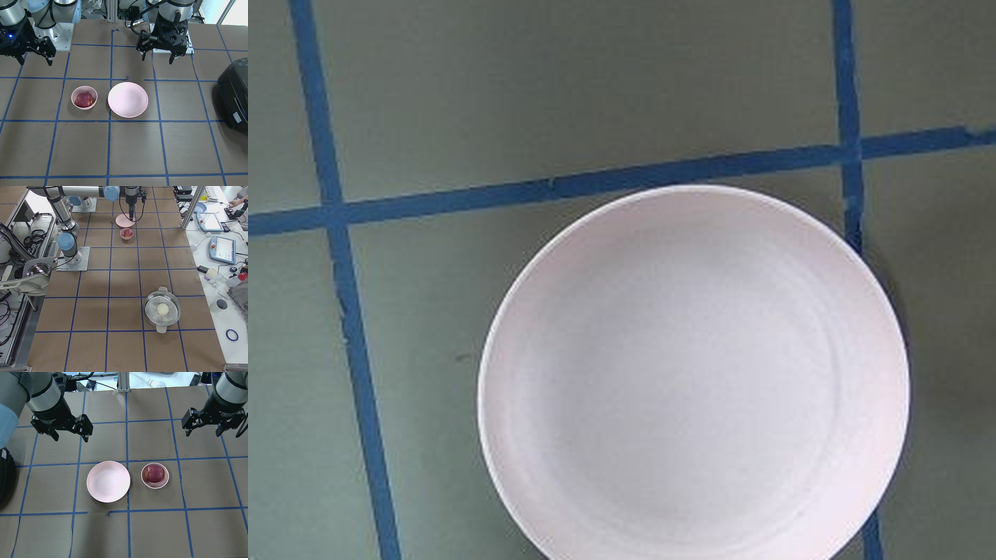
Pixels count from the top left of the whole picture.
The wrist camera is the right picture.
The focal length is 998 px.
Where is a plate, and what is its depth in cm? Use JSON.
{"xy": [694, 395], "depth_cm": 47.9}
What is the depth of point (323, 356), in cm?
47.4
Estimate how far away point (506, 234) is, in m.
0.465
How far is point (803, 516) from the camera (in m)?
0.484
